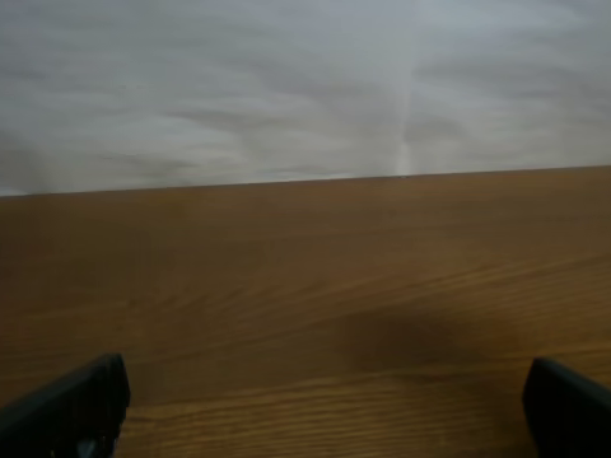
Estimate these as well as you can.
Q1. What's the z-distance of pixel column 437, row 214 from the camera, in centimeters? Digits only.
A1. 55.4

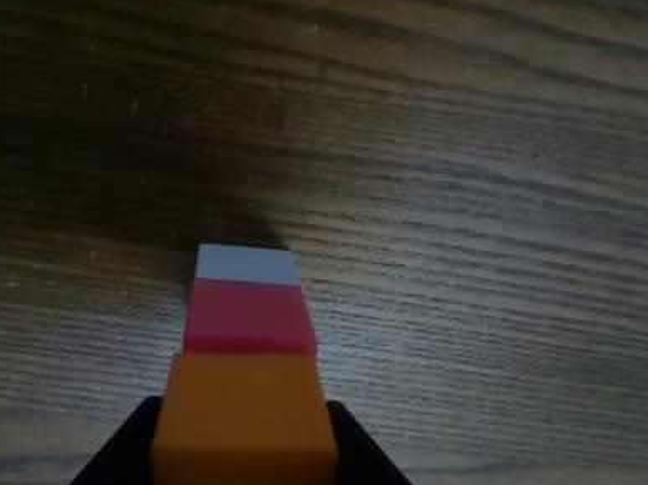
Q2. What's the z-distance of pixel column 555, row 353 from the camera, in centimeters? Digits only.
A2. 17.8

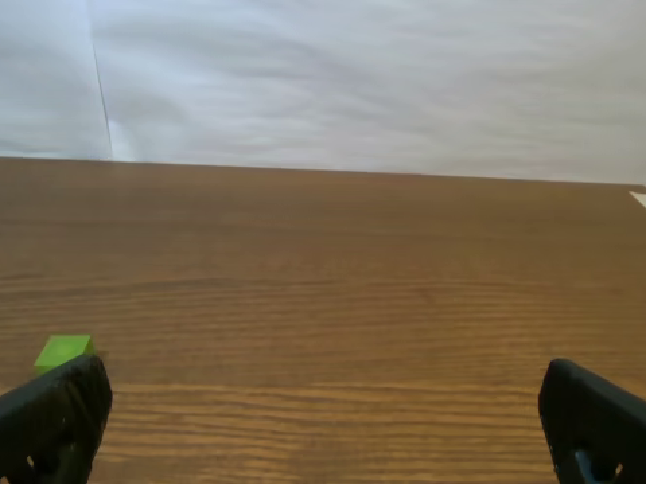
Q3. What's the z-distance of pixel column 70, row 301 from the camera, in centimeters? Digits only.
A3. 36.3

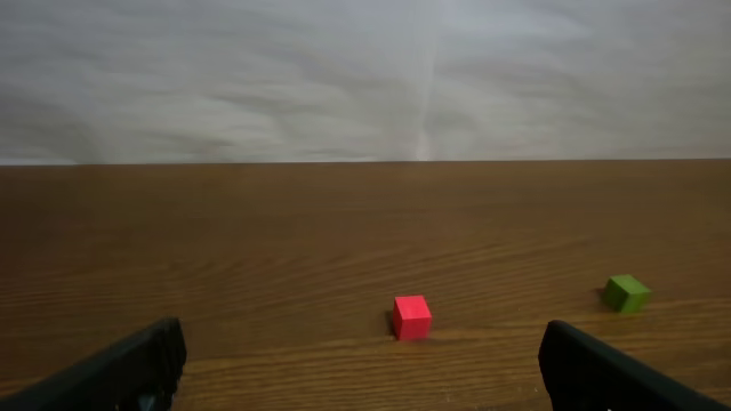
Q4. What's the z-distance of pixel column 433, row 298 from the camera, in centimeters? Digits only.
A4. 37.1

